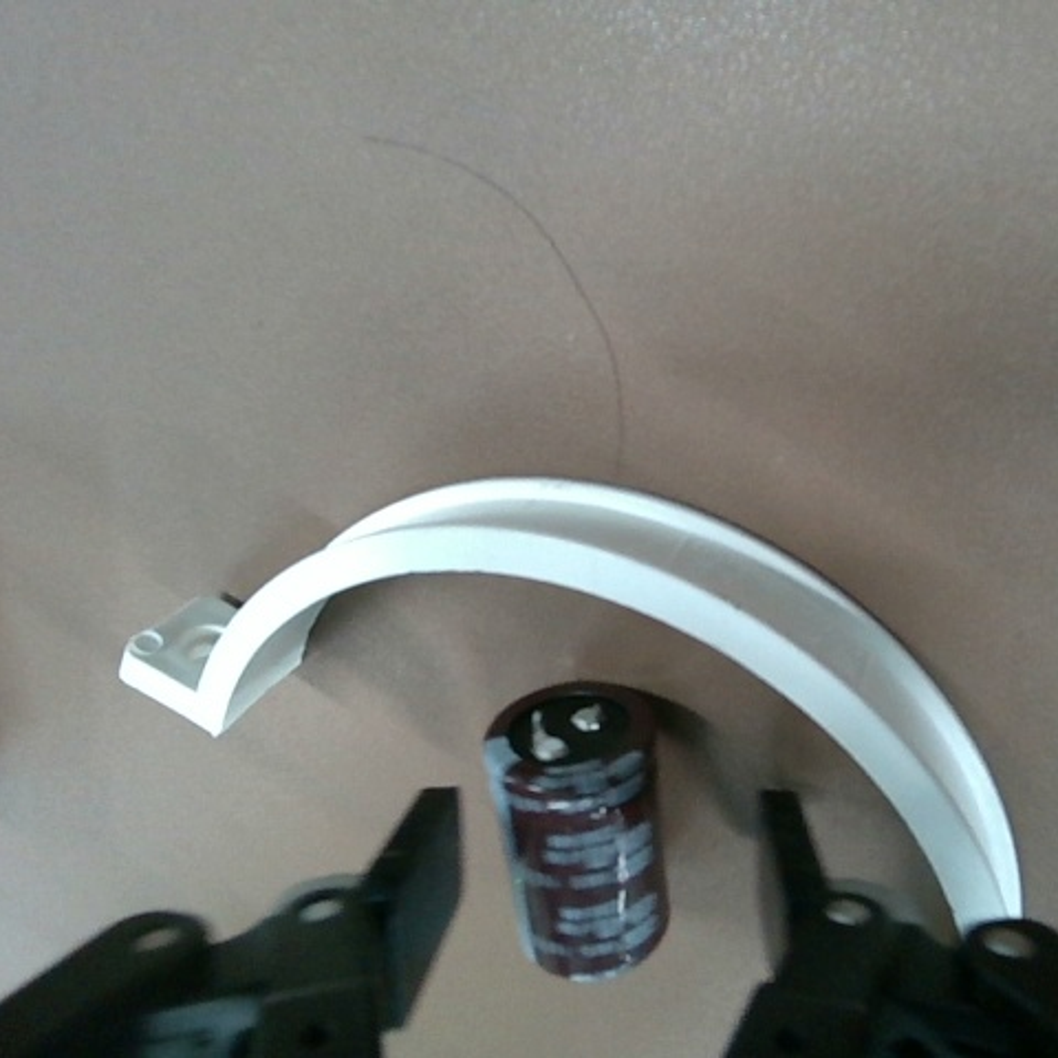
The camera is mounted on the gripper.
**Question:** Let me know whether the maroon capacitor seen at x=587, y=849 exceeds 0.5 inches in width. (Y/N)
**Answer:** Y

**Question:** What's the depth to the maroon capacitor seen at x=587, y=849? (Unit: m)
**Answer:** 0.144 meters

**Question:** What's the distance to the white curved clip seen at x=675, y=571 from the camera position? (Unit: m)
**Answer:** 0.118 meters

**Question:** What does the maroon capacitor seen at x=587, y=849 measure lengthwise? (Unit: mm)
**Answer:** 52 millimeters

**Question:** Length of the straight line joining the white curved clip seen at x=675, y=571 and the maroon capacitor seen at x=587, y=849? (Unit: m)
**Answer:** 0.056 meters

